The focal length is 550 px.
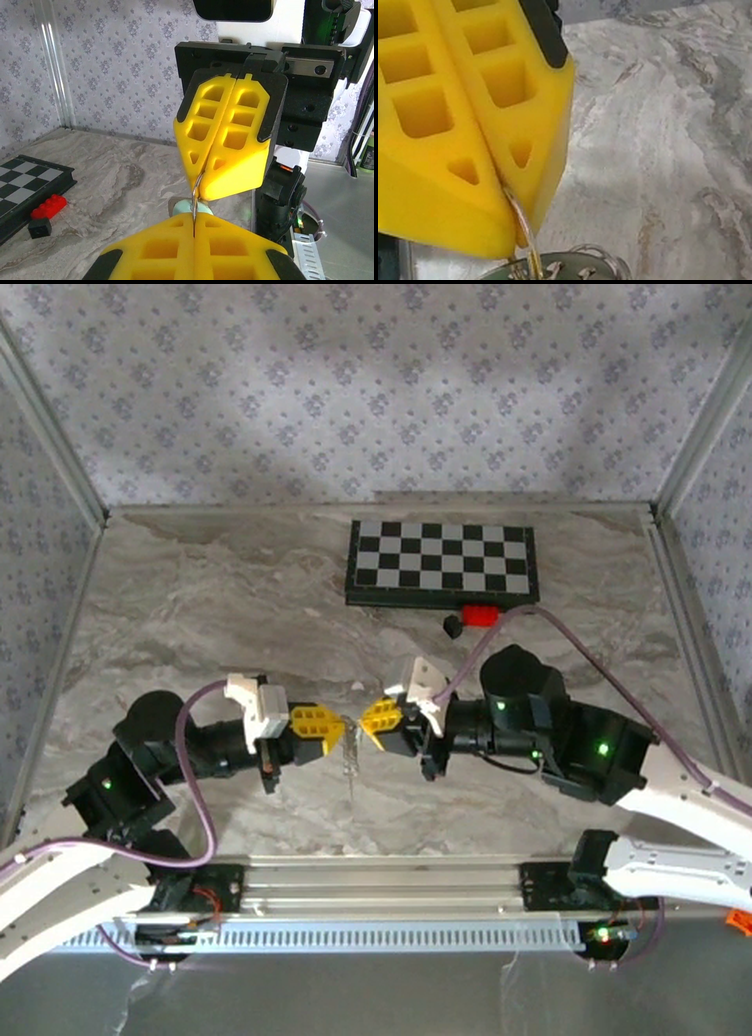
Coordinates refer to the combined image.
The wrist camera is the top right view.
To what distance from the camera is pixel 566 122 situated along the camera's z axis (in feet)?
0.389

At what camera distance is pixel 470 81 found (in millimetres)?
112

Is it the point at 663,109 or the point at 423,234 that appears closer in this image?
the point at 423,234

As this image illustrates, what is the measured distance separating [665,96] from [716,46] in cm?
12.0

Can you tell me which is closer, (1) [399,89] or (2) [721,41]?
(1) [399,89]

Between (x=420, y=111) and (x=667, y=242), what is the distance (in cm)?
39.7

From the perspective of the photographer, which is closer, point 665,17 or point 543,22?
point 543,22

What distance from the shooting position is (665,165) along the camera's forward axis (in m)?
0.539

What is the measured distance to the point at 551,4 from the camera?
17.8cm

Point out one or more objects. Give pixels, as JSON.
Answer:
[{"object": "keyring", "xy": [529, 244]}]

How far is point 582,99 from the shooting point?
0.608 m

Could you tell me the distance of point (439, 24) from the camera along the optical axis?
0.117 meters

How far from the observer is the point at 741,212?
50.0 cm

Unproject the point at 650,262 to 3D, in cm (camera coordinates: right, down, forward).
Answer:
(7.2, 10.3, 46.5)

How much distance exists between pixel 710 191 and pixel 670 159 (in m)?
0.052

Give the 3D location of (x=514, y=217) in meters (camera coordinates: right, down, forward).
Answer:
(-0.010, 0.015, 0.105)

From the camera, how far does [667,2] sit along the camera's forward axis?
2.616ft

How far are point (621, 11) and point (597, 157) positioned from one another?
320 millimetres
